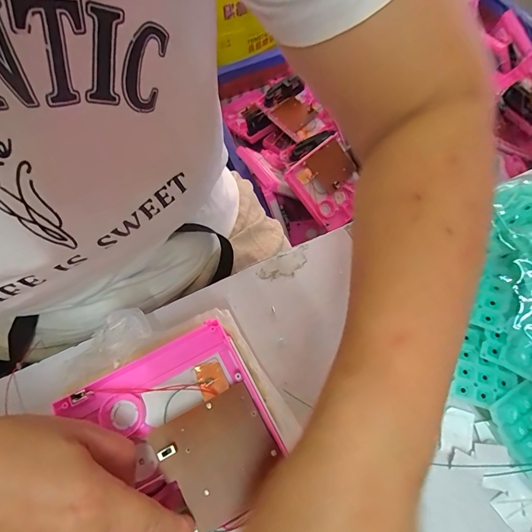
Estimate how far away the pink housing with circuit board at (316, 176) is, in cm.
62.0
